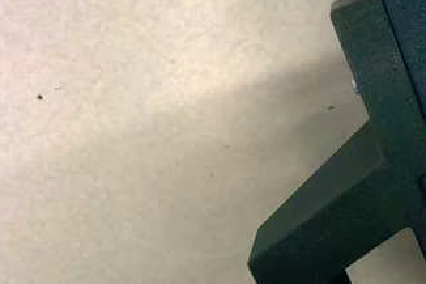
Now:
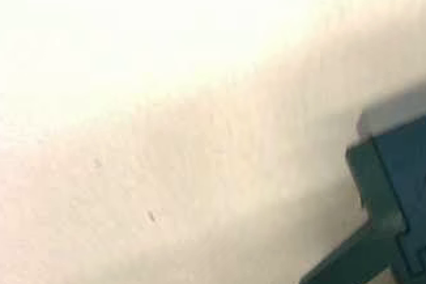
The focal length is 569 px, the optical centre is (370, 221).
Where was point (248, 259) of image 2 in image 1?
[193, 160]
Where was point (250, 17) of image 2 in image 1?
out of view
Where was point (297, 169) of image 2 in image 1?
[258, 23]
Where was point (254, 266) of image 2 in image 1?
[201, 169]
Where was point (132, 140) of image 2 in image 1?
out of view
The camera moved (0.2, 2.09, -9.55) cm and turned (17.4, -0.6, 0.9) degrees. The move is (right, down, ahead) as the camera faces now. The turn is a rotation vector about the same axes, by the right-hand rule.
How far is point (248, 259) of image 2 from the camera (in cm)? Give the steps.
Match in image 1: (193, 160)
Lens distortion: small
Corrected for the turn = (193, 160) rotated by (-17.4, 0.6, -0.9) degrees = (197, 337)
Parallax in y = 337 - 259 = 78 px
Pixels from centre = 337 - 221 = 116 px
Depth = (focal length * move down - pixels from centre * move ahead) / parallax = (569 * 2.09 - 116 * (-9.55)) / 78 = (1189.21 - (-1107.8)) / 78 = 2297.01 / 78 = 29.4 cm
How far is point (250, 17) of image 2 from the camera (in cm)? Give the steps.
Match in image 1: out of view, so can't triangulate
Depth ≈ 28.6 cm
